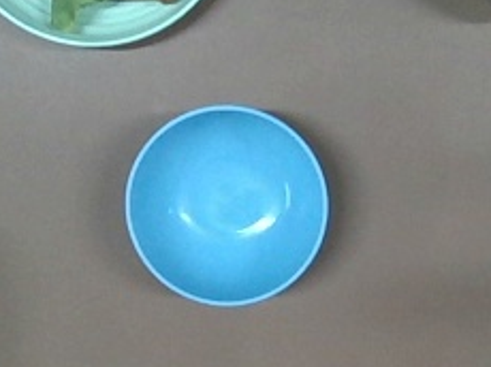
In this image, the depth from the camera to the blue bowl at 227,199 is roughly 59.5 cm.
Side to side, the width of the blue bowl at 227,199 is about 13.6 cm.
